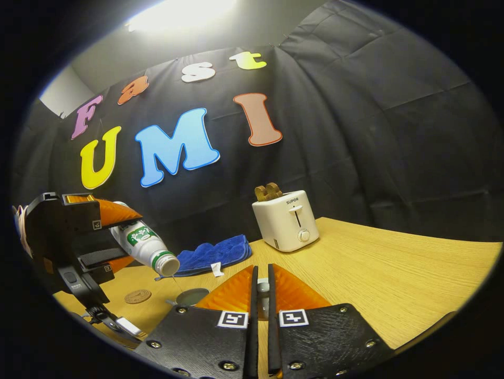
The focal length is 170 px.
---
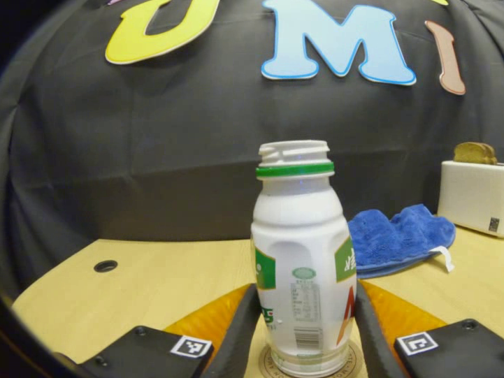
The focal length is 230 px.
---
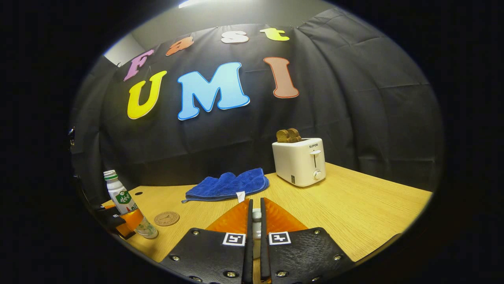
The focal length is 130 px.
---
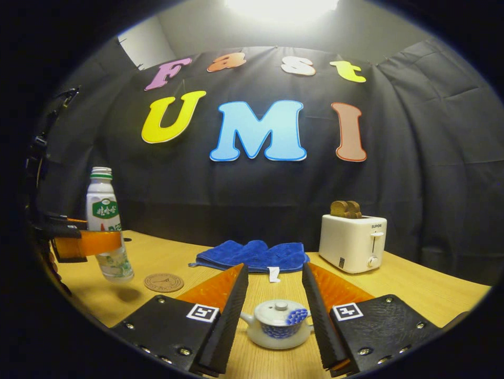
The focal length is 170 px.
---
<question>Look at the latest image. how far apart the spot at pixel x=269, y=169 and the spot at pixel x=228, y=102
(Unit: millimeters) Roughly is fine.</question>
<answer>About 425 millimeters</answer>
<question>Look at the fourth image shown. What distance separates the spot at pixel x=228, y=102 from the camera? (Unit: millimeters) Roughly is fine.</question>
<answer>About 689 millimeters</answer>
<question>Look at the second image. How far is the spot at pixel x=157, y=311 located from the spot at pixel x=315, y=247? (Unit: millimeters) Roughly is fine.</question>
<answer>About 274 millimeters</answer>
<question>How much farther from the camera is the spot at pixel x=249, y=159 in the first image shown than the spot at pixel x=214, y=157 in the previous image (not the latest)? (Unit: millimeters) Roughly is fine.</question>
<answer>133 millimeters</answer>
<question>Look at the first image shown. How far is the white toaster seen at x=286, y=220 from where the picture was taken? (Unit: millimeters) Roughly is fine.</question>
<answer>About 420 millimeters</answer>
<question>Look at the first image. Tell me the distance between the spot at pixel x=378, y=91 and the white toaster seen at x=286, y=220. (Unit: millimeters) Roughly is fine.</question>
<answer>About 650 millimeters</answer>
